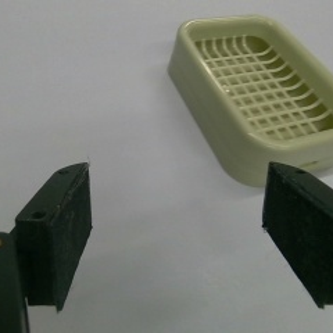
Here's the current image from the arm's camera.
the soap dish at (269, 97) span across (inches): 5.2
